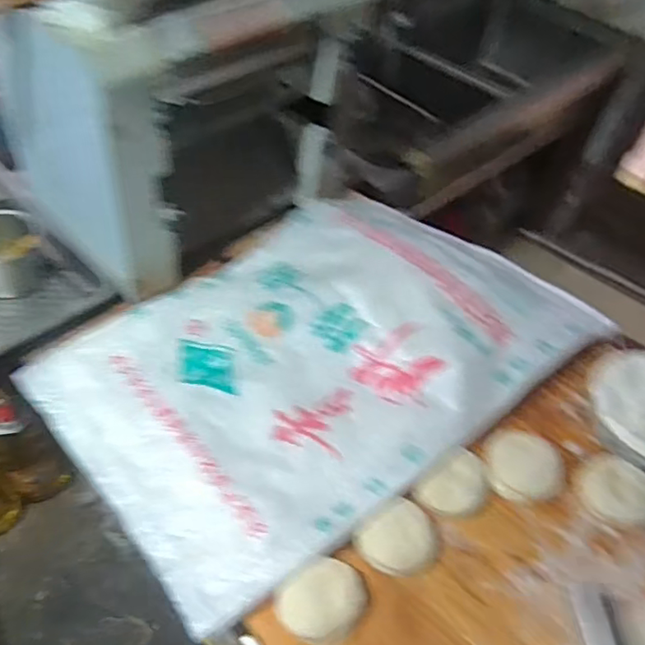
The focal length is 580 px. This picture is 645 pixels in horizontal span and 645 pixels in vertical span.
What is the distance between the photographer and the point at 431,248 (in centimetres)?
103.4

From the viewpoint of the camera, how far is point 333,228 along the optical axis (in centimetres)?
104.6

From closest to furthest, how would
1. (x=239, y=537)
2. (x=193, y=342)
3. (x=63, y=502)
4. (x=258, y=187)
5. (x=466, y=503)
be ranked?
1. (x=239, y=537)
2. (x=466, y=503)
3. (x=193, y=342)
4. (x=258, y=187)
5. (x=63, y=502)

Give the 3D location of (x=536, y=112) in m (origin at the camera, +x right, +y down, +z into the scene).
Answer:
(0.765, -0.755, 2.339)

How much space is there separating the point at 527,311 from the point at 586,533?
0.342m

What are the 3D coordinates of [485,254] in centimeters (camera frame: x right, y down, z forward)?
(28.1, -11.4, 109.1)

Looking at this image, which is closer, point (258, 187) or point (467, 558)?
point (467, 558)

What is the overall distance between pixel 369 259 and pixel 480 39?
173.3 centimetres

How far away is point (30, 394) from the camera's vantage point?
0.802 m

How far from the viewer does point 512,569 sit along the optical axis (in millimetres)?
746

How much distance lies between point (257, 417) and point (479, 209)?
2.068m

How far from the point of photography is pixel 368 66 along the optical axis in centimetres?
188.5

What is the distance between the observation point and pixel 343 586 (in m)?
0.662

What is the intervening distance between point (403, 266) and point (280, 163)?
1.141ft

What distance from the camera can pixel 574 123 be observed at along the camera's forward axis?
2399 millimetres

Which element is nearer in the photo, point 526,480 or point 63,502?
point 526,480

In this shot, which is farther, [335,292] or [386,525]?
[335,292]

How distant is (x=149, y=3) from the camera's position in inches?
29.56

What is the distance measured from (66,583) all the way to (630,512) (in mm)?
1325

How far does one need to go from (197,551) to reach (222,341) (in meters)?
0.330

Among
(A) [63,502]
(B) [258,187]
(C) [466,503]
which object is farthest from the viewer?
(A) [63,502]

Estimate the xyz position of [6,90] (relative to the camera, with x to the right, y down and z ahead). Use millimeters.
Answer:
(-526, -380, 945)

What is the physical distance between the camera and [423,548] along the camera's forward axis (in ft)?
2.376
